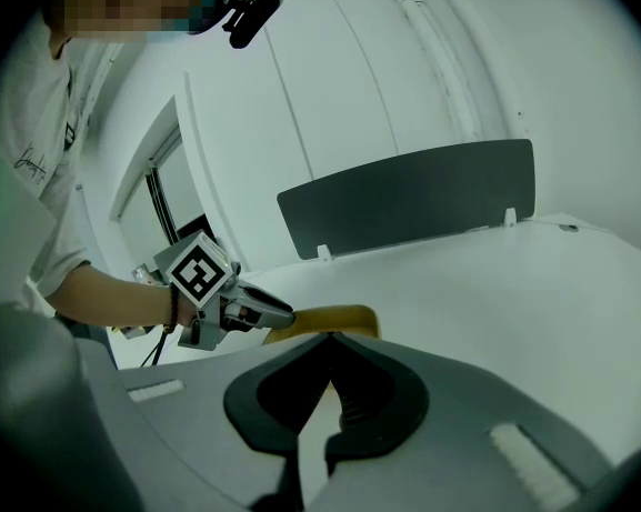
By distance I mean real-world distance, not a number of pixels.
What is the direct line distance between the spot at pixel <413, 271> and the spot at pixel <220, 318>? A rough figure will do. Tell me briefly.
About 15 in, straight-line.
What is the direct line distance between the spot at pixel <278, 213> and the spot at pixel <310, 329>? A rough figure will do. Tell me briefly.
About 19 in, straight-line.
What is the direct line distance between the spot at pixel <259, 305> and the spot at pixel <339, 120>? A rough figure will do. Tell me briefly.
About 23 in, straight-line.
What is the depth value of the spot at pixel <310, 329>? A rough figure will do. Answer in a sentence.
It's 11 in away.
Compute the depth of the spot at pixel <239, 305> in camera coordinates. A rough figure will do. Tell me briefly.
Estimated at 9 in.
